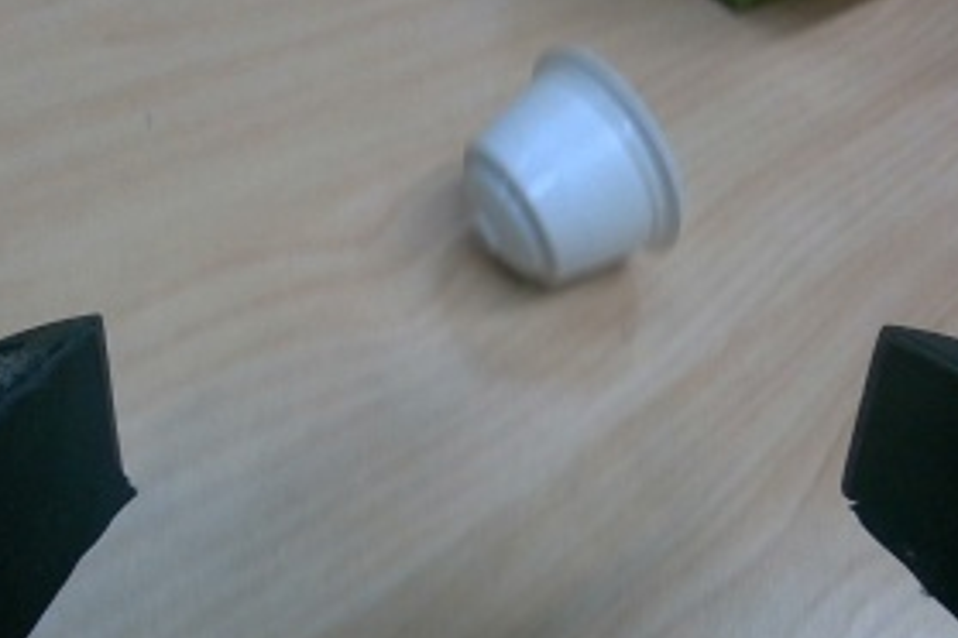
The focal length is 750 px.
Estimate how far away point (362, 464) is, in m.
0.155
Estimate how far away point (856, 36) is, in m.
0.257
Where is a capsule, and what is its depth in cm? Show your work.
Pixel: (575, 169)
Edge pixels: (465, 202), (658, 130)
Span in the image = √((658 - 465)² + (202 - 130)²) = 206 px
Real span ≈ 4.3 cm
Distance from the camera = focal length · real span / span in the image = 750 · 4.3 / 206 = 15.7 cm
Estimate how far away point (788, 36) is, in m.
0.254
